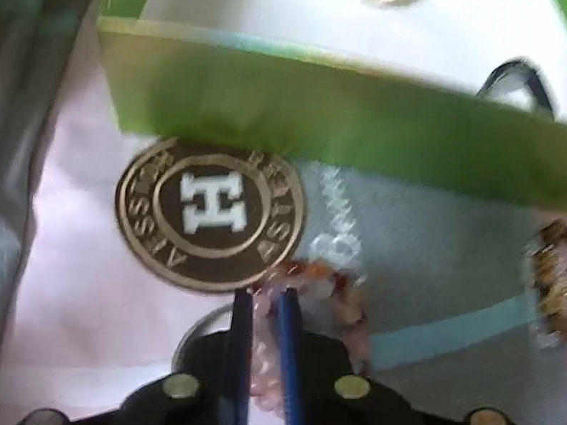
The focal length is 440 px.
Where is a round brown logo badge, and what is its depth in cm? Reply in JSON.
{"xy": [209, 217], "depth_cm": 18.5}
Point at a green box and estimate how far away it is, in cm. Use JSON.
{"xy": [204, 84], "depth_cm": 16.4}
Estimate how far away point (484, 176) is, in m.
0.194
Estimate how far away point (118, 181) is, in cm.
18.5
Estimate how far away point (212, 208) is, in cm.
18.8
